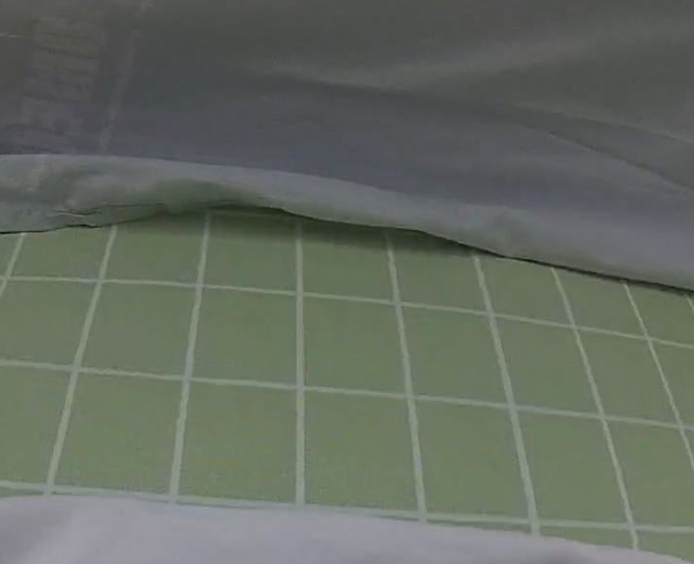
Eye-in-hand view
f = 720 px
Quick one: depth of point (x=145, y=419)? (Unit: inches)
8.6
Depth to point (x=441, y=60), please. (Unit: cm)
29.3
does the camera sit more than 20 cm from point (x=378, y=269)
yes
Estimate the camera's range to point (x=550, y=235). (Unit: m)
0.314
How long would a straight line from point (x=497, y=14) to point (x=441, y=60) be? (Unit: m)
0.032
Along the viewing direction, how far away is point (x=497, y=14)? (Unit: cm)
28.0
